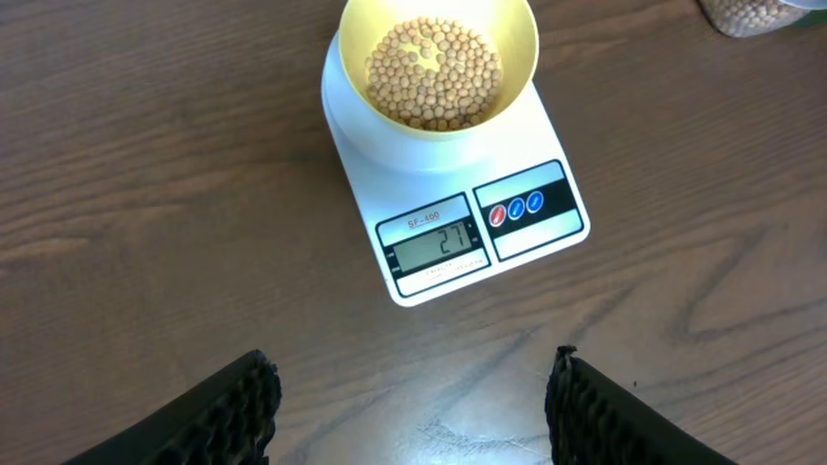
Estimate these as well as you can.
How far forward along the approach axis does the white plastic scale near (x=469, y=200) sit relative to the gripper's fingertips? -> The white plastic scale near (x=469, y=200): 0.205 metres.
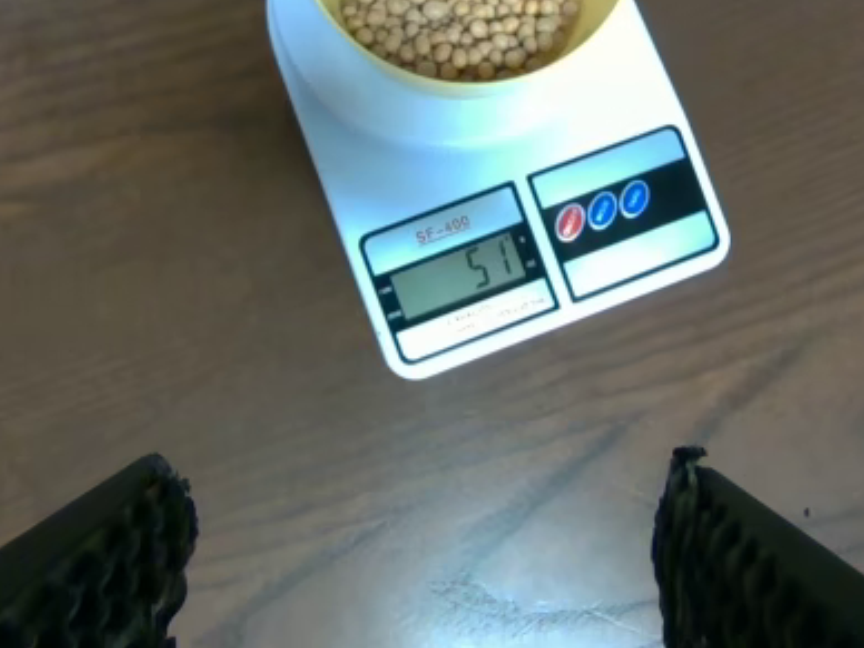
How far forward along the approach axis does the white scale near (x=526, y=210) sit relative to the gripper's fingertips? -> The white scale near (x=526, y=210): 0.202 metres.
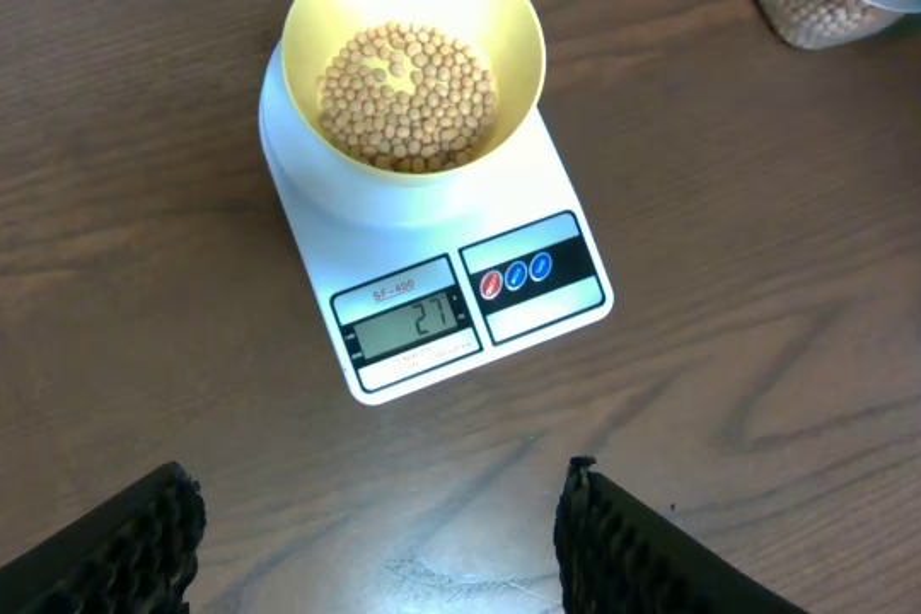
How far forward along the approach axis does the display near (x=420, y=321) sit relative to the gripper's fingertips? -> The display near (x=420, y=321): 0.190 metres.
